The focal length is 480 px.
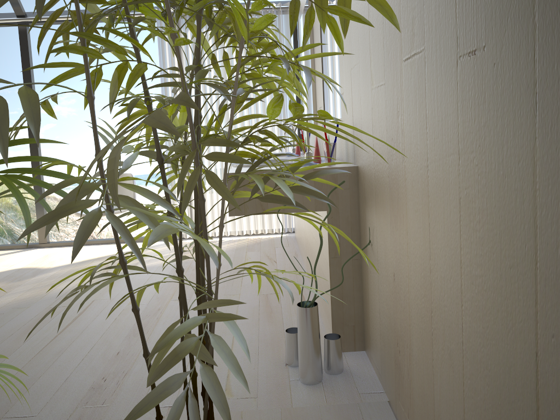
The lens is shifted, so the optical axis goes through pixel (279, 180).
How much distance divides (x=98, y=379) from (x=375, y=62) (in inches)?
62.2

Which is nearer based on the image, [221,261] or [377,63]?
[377,63]

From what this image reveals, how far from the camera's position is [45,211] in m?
4.54

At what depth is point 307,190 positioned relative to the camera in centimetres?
81

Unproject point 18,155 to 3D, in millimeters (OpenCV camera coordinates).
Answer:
(-7117, -691, 13195)

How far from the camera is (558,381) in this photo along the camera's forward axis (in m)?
0.65

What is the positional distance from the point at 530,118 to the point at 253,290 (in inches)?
95.1

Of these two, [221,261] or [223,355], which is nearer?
[223,355]

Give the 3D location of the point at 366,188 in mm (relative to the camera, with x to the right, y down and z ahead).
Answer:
(324, 28, 1812)

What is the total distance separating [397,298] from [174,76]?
3.29ft

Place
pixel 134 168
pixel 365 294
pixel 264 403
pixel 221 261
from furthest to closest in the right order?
pixel 134 168 → pixel 221 261 → pixel 365 294 → pixel 264 403

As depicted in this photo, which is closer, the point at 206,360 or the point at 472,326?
the point at 206,360

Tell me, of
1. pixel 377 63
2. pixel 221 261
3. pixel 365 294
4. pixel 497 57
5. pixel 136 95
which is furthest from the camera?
pixel 221 261

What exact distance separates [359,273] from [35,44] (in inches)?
549

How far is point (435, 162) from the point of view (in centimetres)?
107

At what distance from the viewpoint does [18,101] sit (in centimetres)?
1314

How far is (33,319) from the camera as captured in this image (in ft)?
8.56

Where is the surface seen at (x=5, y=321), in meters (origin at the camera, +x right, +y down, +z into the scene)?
(-1.47, 0.76, 2.59)

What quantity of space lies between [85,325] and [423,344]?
74.2 inches

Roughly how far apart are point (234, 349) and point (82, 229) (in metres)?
1.64

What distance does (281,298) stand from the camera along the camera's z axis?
274 cm

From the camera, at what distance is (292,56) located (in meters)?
0.81

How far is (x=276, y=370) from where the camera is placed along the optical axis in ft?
6.20
